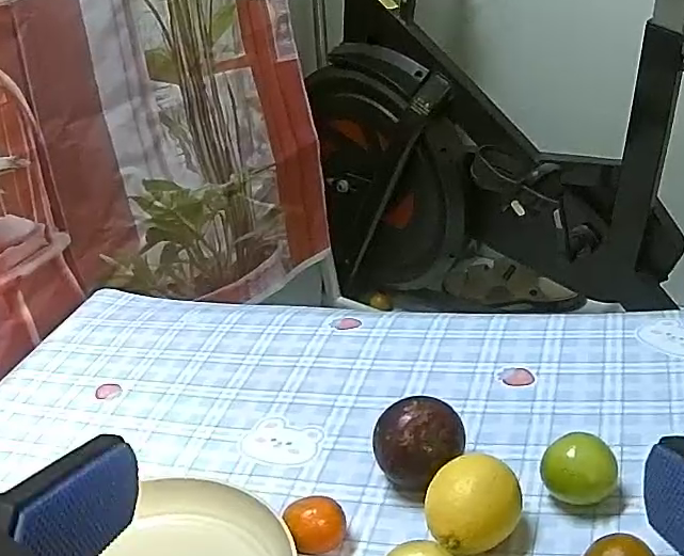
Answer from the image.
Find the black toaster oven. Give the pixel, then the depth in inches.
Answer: I don't see the black toaster oven anywhere in the frame.
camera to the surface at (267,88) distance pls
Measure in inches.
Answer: ~53.0 inches
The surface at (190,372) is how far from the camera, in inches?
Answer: ~27.2 inches
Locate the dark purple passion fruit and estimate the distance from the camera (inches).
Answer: (417,445), 19.3 inches
